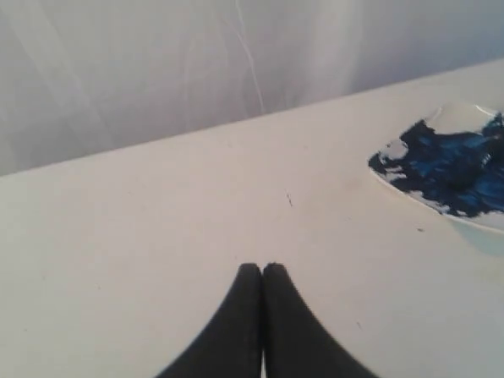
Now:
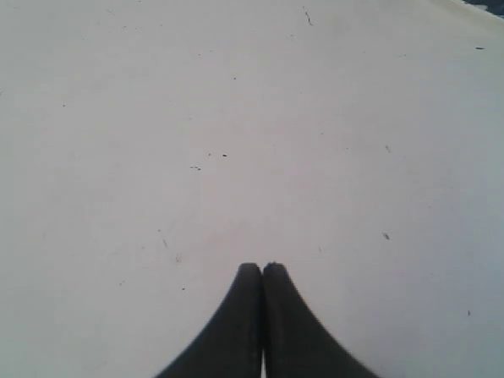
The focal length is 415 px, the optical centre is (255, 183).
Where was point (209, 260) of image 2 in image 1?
out of view
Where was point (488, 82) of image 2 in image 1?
[427, 260]
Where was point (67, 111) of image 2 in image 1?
[101, 292]
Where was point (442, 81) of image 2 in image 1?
[394, 260]
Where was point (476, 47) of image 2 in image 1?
[417, 228]
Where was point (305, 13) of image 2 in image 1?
[286, 196]
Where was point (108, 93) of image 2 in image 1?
[134, 274]
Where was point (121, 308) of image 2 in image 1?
out of view
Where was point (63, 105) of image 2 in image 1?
[98, 286]
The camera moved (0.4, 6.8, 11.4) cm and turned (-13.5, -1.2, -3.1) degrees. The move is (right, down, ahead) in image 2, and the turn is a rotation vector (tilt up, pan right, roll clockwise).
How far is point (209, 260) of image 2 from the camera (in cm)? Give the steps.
Match in image 1: out of view, so can't triangulate
Depth by eye ≈ 26.4 cm
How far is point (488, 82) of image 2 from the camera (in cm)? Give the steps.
Match in image 1: (427, 260)
Lens distortion: small
Without the rotation = (427, 260) rotated by (13.5, 1.2, 3.1) degrees = (432, 171)
Shift in y = 171 − 82 = 89 px
Pixels from centre = 171 − 183 = -12 px
Depth = (focal length × move down − pixels from centre × move ahead) ÷ shift = (415 × 6.8 − (-12) × 11.4) ÷ 89 = (2822 − (-136.8)) ÷ 89 = 2958.8 ÷ 89 = 33.2 cm
